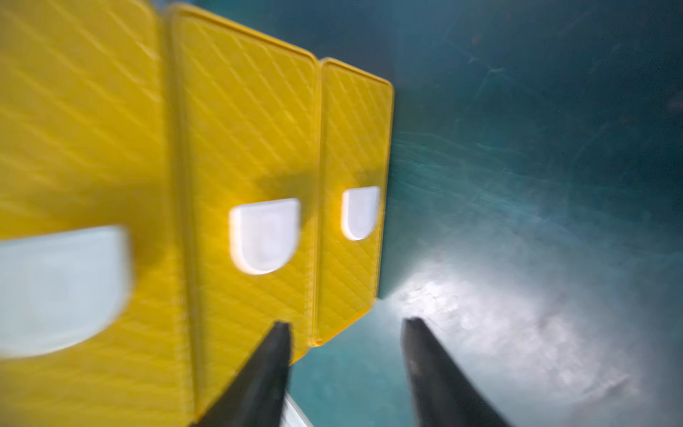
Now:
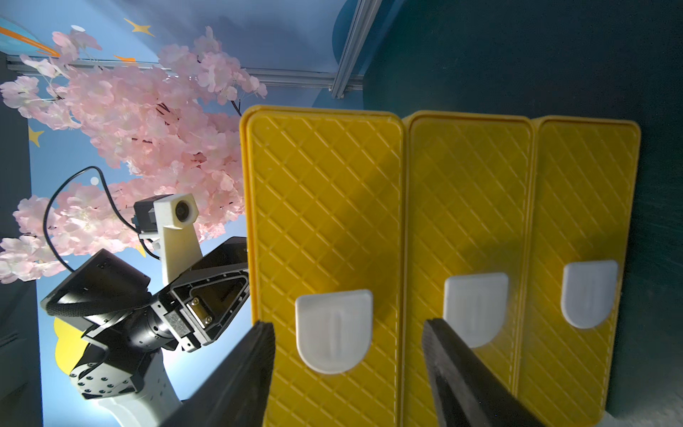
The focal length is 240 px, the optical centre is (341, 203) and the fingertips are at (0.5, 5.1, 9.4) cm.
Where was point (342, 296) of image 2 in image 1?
[58, 240]
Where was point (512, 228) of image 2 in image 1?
[304, 160]
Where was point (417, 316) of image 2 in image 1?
[204, 256]
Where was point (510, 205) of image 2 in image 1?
[299, 137]
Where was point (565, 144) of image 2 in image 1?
[343, 88]
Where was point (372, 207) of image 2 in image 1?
[112, 118]
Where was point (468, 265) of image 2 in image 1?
[263, 195]
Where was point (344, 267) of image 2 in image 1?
[69, 201]
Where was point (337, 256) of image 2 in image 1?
[52, 186]
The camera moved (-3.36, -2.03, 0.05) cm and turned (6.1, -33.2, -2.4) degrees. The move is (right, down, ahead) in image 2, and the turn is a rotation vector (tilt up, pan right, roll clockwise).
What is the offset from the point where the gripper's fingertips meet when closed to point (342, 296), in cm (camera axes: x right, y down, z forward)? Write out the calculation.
Same point in image 1: (58, 240)
Lens distortion: small
Without the rotation = (58, 240) rotated by (-6.1, 33.2, 2.4) degrees = (267, 245)
Parallax in x = 267 - 342 = -75 px
Pixels from centre = 267 - 341 = -74 px
Depth = (focal length × move right - pixels from centre × move ahead) / parallax = (240 × (-3.36) - (-74) × 0.05) / (-75) = (-806.4 - (-3.7)) / (-75) = -802.7 / (-75) = 10.7 cm
Right of the camera ≈ 0.1 cm
Down from the camera ≈ 3.9 cm
Offset = (right, down, depth) - fingertips = (0.1, 3.9, 10.7) - (0.5, 5.1, 9.4) = (-0.4, -1.2, 1.3) cm
Between the fingers? no
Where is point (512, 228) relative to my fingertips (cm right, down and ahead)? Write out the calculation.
Same point in image 1: (304, 160)
Lens distortion: small
Without the rotation = (304, 160) rotated by (-6.1, 33.2, 2.4) degrees = (451, 186)
Parallax in x = 451 - 512 = -61 px
Pixels from centre = 451 - 341 = 110 px
Depth = (focal length × move right - pixels from centre × move ahead) / parallax = (240 × (-3.36) - 110 × 0.05) / (-61) = (-806.4 - 5.5) / (-61) = -811.9 / (-61) = 13.3 cm
Right of the camera = (x - centre x) × depth / focal length = (512 - 341) × 13.3 / 240 = 9.5 cm
Down from the camera = (y - centre y) × depth / focal length = (228 - 203) × 13.3 / 240 = 1.4 cm
Offset = (right, down, depth) - fingertips = (9.5, 1.4, 13.3) - (0.5, 5.1, 9.4) = (9.0, -3.7, 3.9) cm
Between the fingers? no
